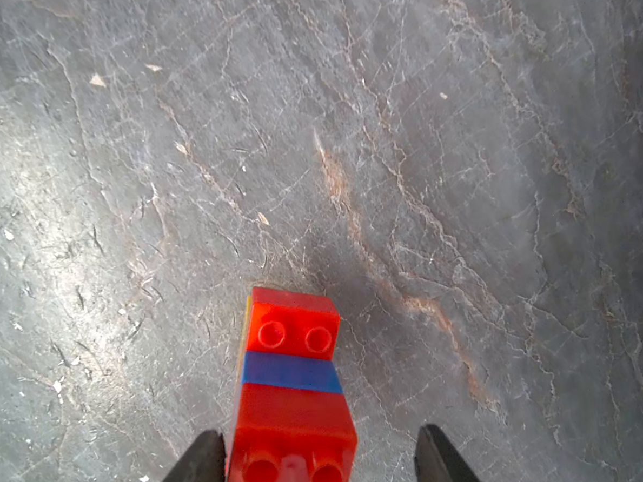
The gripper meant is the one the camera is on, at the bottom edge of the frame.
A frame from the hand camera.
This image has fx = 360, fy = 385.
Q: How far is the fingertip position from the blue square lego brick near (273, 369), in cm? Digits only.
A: 2.8
